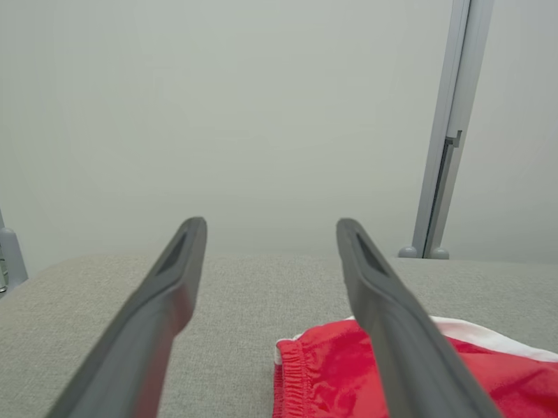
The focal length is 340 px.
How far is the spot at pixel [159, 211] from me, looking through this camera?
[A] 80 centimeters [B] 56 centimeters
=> A
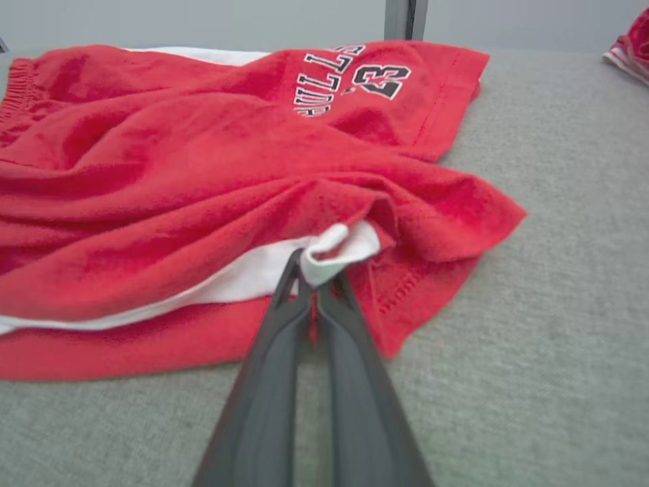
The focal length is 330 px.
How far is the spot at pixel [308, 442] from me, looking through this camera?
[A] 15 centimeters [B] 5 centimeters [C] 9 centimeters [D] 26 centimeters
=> C
